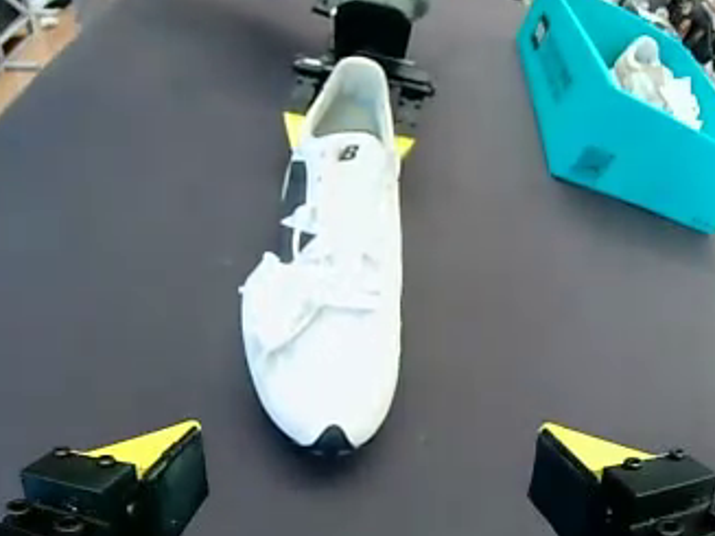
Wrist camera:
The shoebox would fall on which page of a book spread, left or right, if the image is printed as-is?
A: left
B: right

B

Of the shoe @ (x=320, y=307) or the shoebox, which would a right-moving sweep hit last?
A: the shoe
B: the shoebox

B

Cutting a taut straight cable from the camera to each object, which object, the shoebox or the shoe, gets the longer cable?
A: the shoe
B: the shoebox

B

